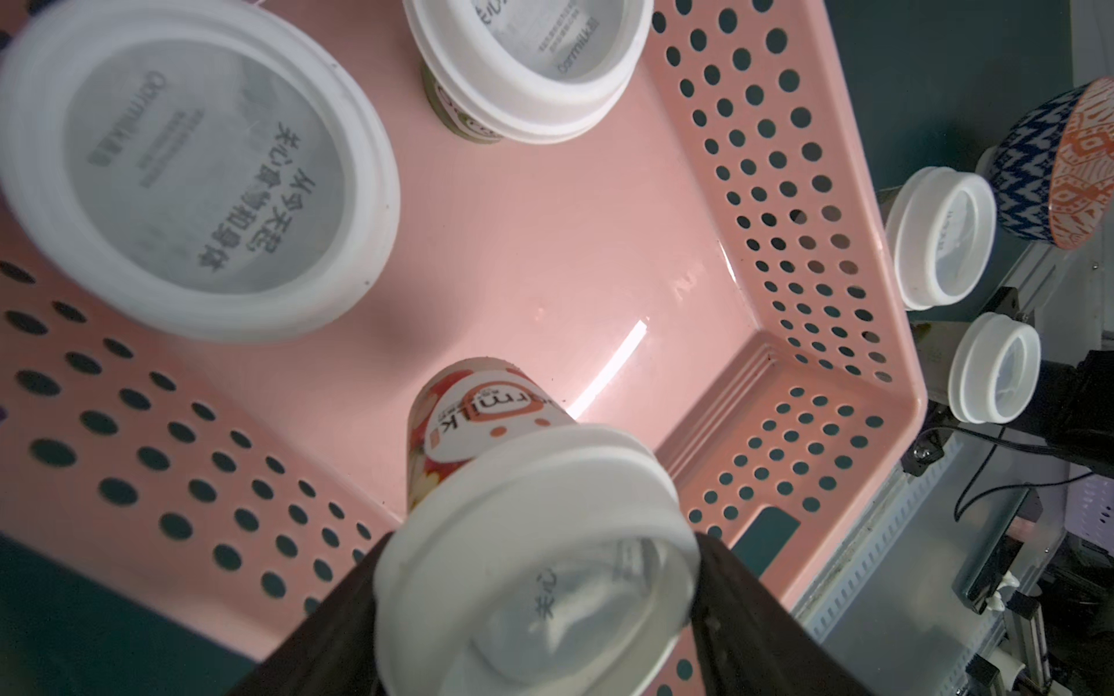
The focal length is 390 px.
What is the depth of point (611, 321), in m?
0.21
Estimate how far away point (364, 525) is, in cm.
16.7
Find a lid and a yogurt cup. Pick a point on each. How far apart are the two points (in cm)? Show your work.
Lid: at (473, 566), depth ≈ 6.0 cm
Yogurt cup: at (528, 68), depth ≈ 10.3 cm
Offset in the image plane ≈ 10.0 cm
Depth offset = 10.3 - 6.0 = 4.3 cm
Distance = √(offset in the image plane² + depth offset²) = √(10.0² + 4.3²) = 10.9 cm
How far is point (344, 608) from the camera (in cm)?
6.9
